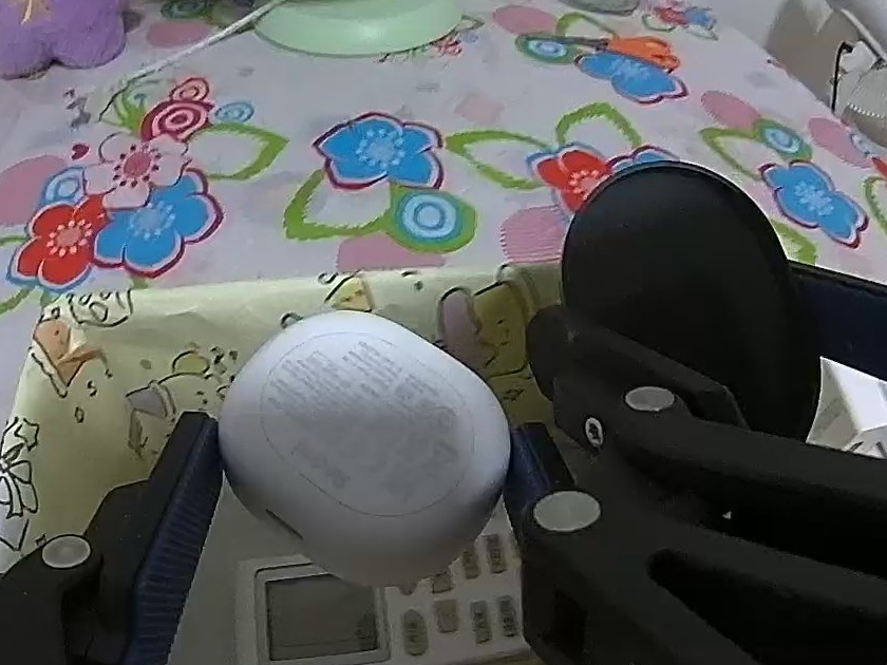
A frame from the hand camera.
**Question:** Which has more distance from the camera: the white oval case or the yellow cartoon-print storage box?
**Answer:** The yellow cartoon-print storage box.

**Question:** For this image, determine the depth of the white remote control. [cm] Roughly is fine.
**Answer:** 17 centimetres.

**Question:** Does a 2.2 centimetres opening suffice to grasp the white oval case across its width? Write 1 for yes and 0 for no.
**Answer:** 0

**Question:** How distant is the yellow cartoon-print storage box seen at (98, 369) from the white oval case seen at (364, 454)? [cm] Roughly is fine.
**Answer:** 11 centimetres.

